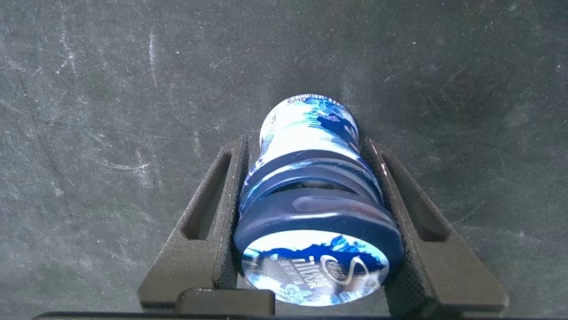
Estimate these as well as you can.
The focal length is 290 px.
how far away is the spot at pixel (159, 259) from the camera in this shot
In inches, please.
3.0 in.
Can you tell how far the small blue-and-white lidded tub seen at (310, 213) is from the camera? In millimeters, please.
72 mm.
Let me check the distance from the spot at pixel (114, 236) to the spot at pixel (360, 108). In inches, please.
6.8 in.
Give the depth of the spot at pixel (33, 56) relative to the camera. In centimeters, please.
13.4 cm.
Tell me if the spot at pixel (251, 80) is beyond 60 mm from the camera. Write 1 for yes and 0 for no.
1
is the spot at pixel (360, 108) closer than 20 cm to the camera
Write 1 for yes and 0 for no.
1
